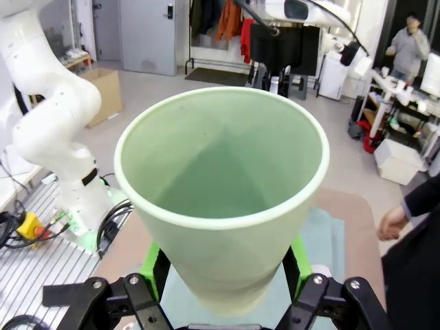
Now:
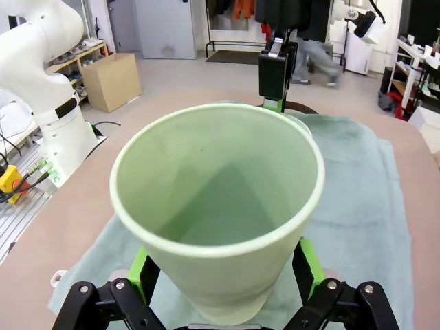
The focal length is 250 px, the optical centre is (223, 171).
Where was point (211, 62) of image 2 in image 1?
[189, 80]
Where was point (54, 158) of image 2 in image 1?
[76, 214]
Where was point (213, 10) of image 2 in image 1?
[196, 30]
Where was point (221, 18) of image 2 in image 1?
[202, 37]
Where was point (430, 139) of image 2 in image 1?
[393, 170]
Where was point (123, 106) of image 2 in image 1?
[104, 122]
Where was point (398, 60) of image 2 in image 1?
[370, 91]
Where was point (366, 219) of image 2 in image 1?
hidden
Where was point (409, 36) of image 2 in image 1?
[383, 68]
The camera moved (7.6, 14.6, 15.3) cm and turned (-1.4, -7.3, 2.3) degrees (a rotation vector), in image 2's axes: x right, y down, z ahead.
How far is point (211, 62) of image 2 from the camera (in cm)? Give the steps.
Match in image 1: (189, 80)
Lens distortion: too large to triangulate
Depth by eye ≈ 333.1 cm
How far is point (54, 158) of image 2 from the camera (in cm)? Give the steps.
Match in image 1: (76, 214)
Lens distortion: too large to triangulate
Depth by eye ≈ 48.3 cm
